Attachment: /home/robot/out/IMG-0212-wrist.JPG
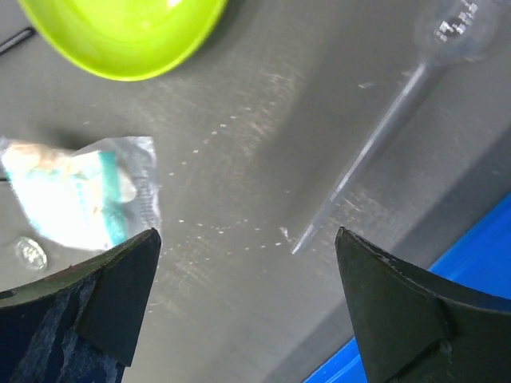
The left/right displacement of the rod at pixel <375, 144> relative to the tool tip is 2.9 inches right.
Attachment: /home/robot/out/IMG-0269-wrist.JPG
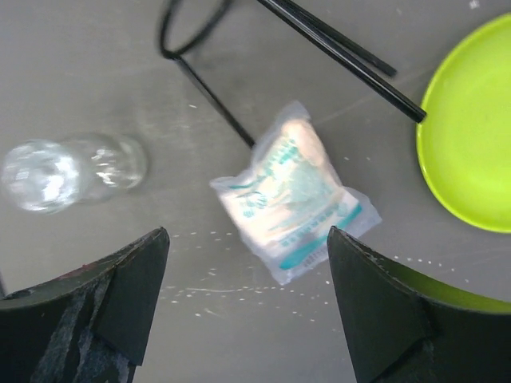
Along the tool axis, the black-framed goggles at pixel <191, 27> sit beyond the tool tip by 6.0 inches.
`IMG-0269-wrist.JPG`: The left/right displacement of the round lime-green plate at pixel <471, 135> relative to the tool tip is 6.4 inches right.
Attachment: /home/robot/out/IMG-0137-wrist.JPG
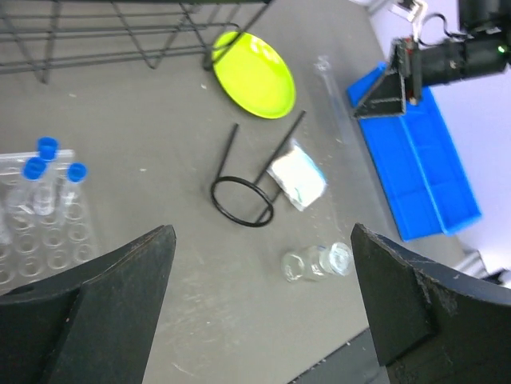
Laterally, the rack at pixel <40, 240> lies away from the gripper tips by 7.4 inches left.
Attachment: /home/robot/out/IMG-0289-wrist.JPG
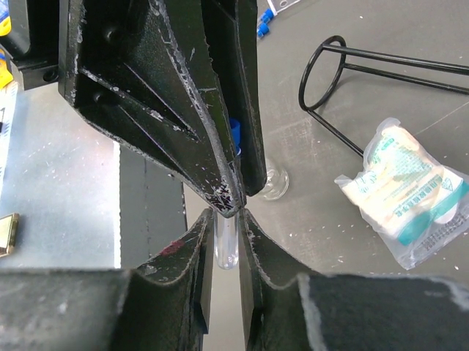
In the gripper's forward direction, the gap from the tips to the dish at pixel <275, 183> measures 5.1 inches.
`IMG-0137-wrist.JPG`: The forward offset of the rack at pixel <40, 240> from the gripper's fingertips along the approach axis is 2.1 inches.
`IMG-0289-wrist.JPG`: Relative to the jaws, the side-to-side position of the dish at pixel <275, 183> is 2.0 inches right.
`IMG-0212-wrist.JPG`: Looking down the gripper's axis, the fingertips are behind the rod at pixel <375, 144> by 2.2 inches.
